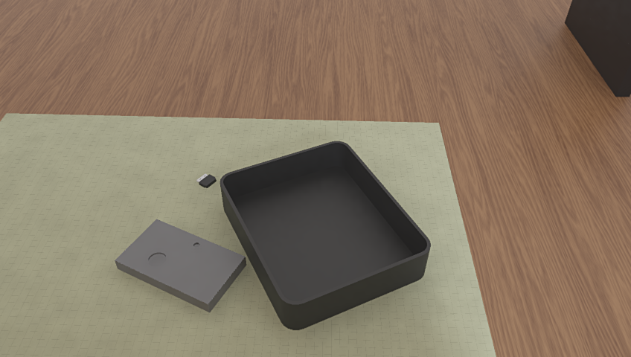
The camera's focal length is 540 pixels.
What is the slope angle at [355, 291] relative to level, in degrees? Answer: 90
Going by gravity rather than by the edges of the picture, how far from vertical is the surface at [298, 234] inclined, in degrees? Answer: 90
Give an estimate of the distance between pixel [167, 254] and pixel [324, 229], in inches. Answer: 11.7
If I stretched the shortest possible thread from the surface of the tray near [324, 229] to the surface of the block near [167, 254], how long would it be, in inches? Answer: 0.3
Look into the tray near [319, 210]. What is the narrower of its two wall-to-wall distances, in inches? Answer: 10.7
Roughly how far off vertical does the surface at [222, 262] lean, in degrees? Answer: 90
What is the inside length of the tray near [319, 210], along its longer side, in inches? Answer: 13.0
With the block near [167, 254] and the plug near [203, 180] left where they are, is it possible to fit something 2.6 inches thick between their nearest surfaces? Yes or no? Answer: yes
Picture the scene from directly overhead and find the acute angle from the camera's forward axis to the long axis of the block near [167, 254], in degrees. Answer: 64
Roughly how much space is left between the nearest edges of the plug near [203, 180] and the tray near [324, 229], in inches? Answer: 2.4
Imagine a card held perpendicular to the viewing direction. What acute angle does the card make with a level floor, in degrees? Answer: 48
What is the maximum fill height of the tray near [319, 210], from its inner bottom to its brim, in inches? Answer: 2.6
